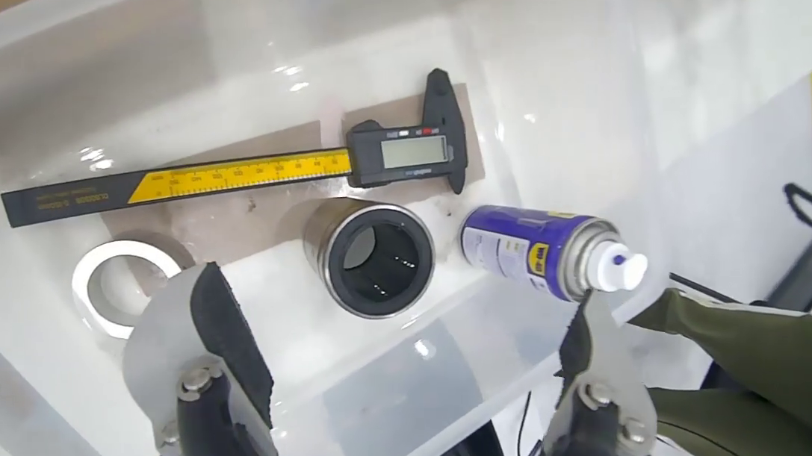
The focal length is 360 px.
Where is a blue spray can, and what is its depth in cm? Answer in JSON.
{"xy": [563, 254], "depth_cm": 16.5}
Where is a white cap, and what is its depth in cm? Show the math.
Pixel: (616, 268)
Opposite edges: (588, 261), (644, 274)
Apparent size = sqrt((644 - 588)^2 + (274 - 261)^2) = 57 px
True size ≈ 2.5 cm
Distance from the camera = focal length * true size / apparent size = 360 * 2.5 / 57 = 15.8 cm
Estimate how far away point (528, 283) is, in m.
0.194
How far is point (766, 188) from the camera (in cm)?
169.6
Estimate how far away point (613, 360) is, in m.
0.097
